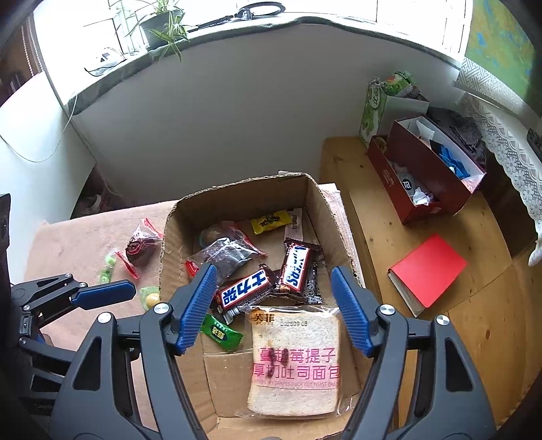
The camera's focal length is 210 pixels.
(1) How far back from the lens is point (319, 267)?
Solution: 22.9 cm
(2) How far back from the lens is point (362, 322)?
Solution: 7.0 cm
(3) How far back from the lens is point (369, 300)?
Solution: 8.0 cm
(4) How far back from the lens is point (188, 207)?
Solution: 23.5 cm
